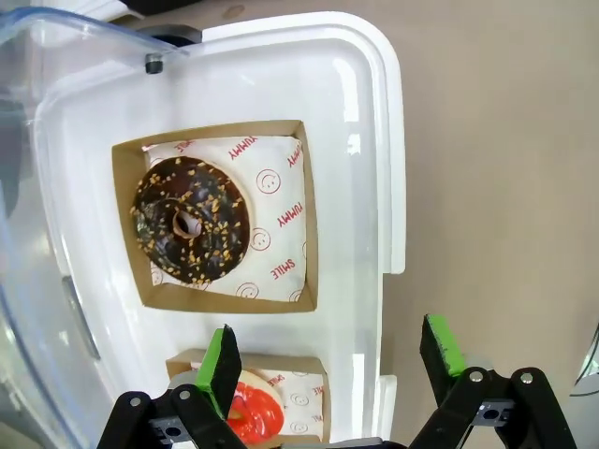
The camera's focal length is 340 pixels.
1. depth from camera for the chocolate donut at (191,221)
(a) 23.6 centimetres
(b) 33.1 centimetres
a
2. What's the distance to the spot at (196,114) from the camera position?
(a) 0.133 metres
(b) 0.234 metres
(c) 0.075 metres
b
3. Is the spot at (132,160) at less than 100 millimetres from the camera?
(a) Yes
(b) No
b
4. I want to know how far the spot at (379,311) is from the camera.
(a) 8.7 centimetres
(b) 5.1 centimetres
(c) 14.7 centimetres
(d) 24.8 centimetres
d
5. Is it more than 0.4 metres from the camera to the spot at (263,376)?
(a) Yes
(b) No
b
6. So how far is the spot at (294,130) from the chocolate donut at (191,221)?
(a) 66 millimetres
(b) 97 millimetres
b
